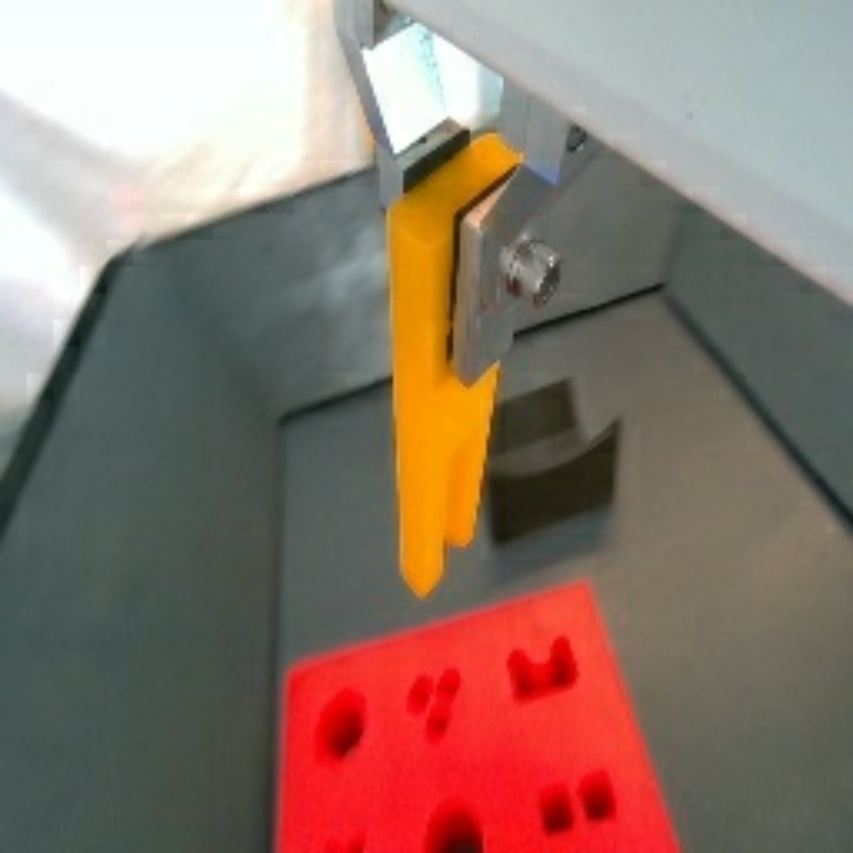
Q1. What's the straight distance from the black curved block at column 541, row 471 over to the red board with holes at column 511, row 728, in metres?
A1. 0.169 metres

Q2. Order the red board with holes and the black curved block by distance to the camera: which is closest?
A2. The red board with holes

